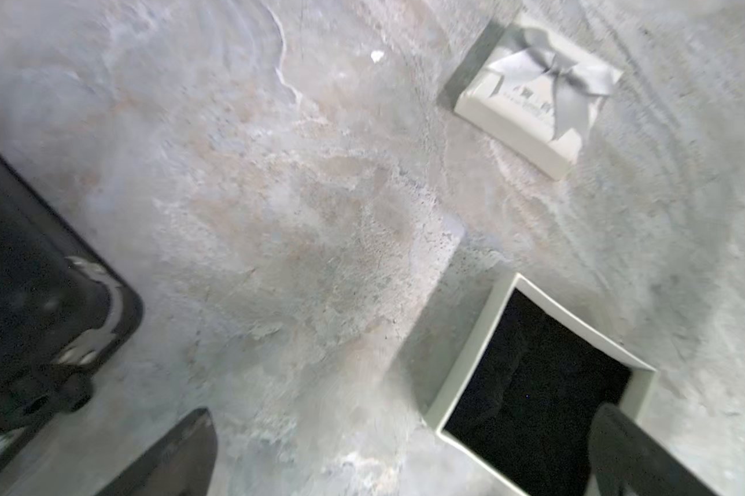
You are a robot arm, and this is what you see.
Compared with the jaws, is the white box at pixel [512, 283] on the left or the right?
Right.
What's the forward offset of the grey bow at pixel [582, 81] from the fingertips along the tool axis? Roughly is fine.
Approx. 166 millimeters.
Checking: how far is the white box at pixel [512, 283] from my camera right now? Roughly is fine.
Approx. 181 millimeters.
Calculate the tool-frame translation, excluding approach, that aligns the gripper with the grey bow at pixel [582, 81]. Roughly is fine.
103 millimeters right, 43 millimeters up.
